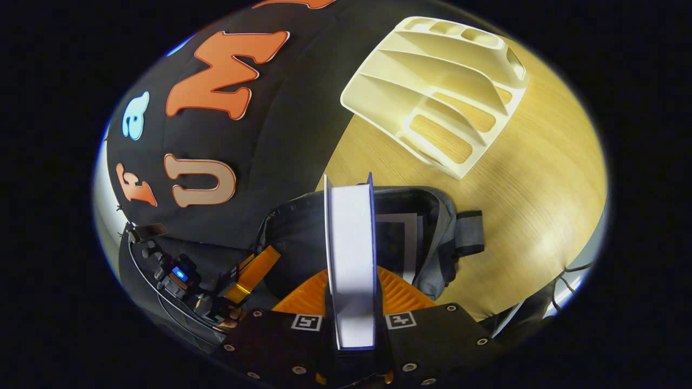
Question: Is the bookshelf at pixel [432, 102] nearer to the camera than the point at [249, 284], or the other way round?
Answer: The point at [249, 284].

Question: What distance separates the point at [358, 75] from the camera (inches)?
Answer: 10.1 in.

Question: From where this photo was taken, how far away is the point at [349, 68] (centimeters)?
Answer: 40.8 cm.

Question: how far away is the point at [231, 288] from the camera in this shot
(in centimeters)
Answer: 19.6 cm.

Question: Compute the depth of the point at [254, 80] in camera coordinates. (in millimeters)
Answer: 320 mm.

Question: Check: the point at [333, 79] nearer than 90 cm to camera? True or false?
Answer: True.

